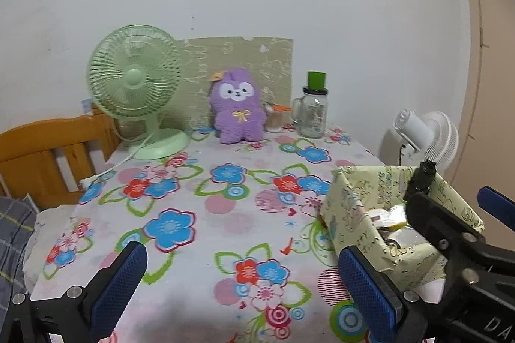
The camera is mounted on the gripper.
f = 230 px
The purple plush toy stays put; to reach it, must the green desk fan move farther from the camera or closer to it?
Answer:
farther
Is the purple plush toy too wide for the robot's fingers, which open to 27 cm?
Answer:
no
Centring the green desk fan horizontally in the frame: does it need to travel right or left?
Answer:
right
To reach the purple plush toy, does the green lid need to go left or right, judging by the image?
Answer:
left
